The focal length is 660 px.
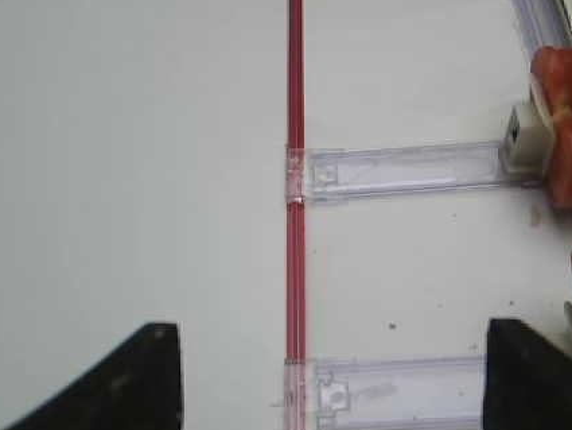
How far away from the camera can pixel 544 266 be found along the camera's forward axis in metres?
0.36

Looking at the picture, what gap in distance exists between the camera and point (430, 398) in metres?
0.33

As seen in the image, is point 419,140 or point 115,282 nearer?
point 115,282

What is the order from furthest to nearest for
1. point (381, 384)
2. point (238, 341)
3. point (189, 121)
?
point (189, 121)
point (238, 341)
point (381, 384)

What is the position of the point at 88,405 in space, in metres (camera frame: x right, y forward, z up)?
(-0.026, 0.088, -0.025)

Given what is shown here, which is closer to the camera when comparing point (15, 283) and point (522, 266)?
point (522, 266)

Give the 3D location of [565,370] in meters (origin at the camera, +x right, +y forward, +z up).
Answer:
(0.041, 0.094, -0.022)

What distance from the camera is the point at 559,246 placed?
1.184ft

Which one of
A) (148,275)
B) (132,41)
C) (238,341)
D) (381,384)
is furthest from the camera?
(132,41)

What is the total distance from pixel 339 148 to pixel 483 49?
0.425 feet

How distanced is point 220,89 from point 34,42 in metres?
0.16

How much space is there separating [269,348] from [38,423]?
272mm

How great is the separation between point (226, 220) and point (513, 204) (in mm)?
170

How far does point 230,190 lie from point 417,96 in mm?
140

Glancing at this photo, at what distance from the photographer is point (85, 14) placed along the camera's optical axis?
20.58 inches

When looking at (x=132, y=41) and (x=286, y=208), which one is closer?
(x=286, y=208)

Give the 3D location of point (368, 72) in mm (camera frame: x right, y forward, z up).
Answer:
(57, 452, 99)

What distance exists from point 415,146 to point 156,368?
33.0 cm

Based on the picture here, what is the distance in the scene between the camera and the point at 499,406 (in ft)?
0.35

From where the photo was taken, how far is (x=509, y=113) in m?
0.42

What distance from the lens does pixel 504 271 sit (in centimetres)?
35.7

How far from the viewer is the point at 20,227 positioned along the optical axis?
418mm

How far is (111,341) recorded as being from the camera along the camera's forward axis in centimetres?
36.6
